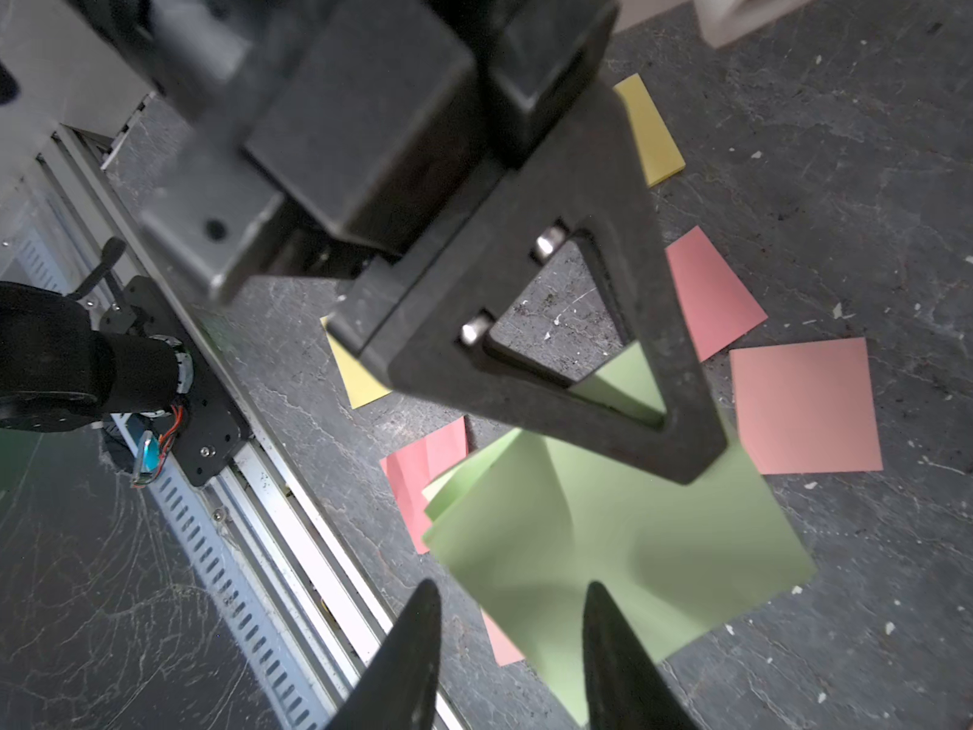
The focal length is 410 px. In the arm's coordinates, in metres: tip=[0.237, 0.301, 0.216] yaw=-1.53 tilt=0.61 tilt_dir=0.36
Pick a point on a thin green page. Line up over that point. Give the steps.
Thin green page: at (559, 518)
Where the gripper would land: (529, 576)
Error right in the picture ≈ 0.009 m
Error up in the picture ≈ 0.016 m
Picture right, in the arm's axes = (cos(yaw), sin(yaw)) = (cos(-1.53), sin(-1.53)) = (0.041, -0.999)
Picture up, in the arm's axes = (-sin(yaw), cos(yaw)) = (0.999, 0.041)
Move = error right * picture right + error up * picture up = 0.009 * (0.041, -0.999) + 0.016 * (0.999, 0.041) = (0.016, -0.008) m
Target = tip + move = (0.237, 0.301) + (0.016, -0.008) = (0.253, 0.293) m
Distance to move = sqrt(0.016^2 + (-0.008)^2) = 0.018 m
Lined up to begin with (within 0.02 m)? 0.018 < 0.02, so yes
